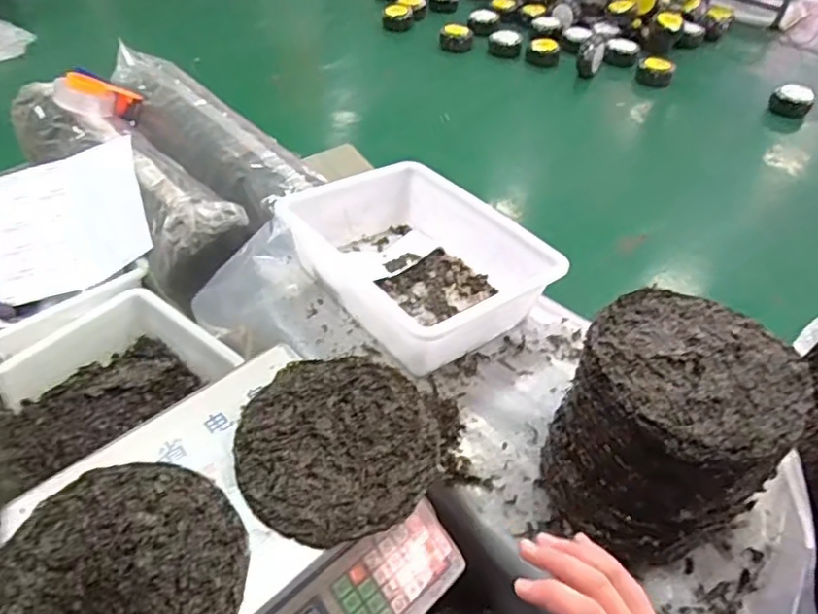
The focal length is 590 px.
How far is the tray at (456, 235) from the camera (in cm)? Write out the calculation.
Endpoints: (348, 177), (505, 332)
Real span ≈ 33.1 cm
Span in pixels = √((505 − 348)² + (332 − 177)²) = 221 px
Distance from the camera = focal length × real span ÷ span in pixels = 590 × 33.1 ÷ 221 = 88.4 cm
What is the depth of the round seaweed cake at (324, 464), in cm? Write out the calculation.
Endpoints: (233, 452), (439, 452)
Real span ≈ 20.4 cm
Span in pixels = 439 − 233 = 206 px
Distance from the camera = focal length × real span ÷ span in pixels = 590 × 20.4 ÷ 206 = 58.4 cm
